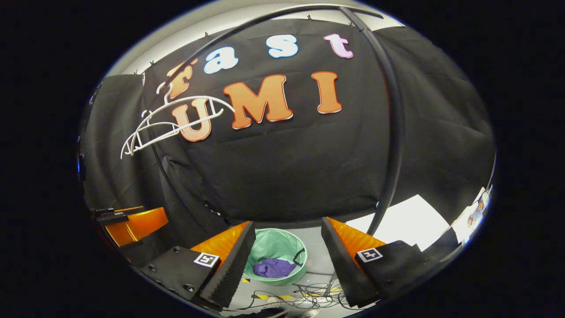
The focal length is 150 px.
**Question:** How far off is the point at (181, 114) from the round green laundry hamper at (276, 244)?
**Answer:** I get 48.1 inches.

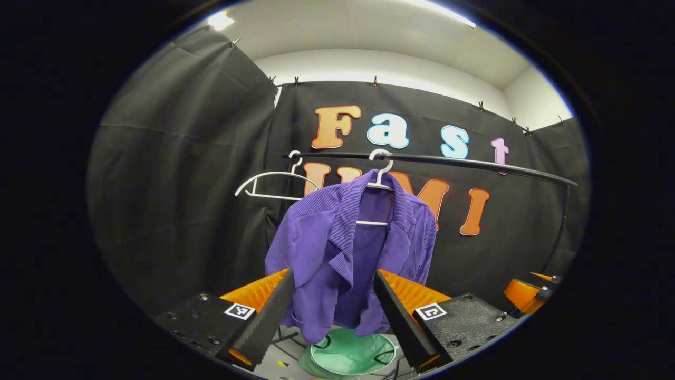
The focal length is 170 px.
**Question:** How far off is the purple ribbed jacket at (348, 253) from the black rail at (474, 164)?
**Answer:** I get 12.9 inches.

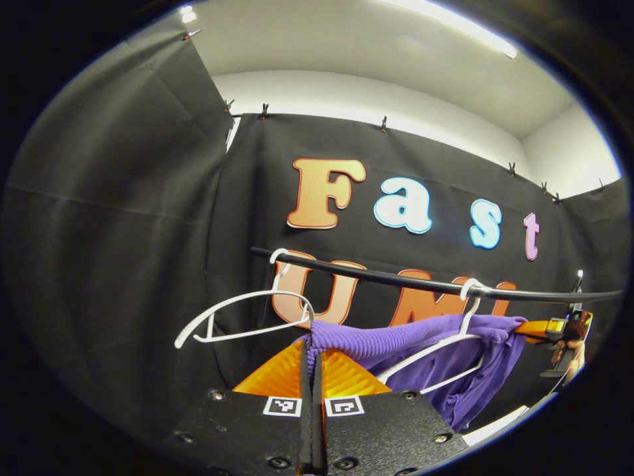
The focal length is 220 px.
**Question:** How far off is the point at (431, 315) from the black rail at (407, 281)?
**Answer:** I get 19.5 inches.

